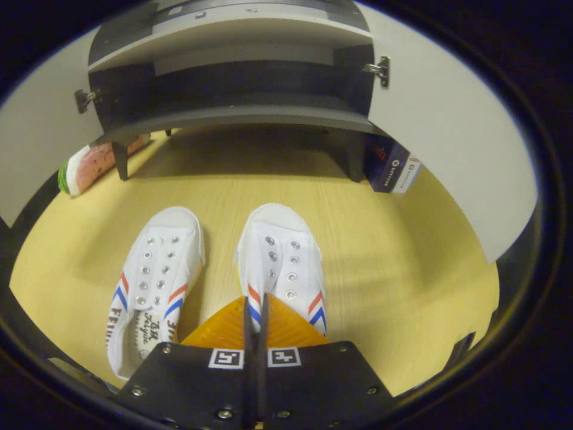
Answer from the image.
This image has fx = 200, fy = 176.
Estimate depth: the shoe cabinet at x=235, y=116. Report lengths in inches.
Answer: It's 9.1 in away.
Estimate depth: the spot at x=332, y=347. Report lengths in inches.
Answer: It's 2.8 in away.
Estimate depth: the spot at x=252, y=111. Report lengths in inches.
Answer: It's 9.5 in away.
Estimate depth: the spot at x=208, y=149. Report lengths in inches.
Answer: It's 15.4 in away.
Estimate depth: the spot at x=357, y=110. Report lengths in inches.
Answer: It's 12.0 in away.
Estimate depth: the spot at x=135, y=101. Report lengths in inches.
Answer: It's 11.0 in away.
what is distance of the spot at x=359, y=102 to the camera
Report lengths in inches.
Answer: Estimated at 11.7 in.
